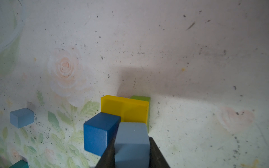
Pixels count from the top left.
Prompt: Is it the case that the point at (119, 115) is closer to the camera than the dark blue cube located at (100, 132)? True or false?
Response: False

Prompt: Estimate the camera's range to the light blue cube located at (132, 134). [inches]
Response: 3.3

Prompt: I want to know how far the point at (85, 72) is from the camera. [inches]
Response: 6.9

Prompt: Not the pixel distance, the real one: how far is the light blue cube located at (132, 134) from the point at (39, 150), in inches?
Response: 13.5

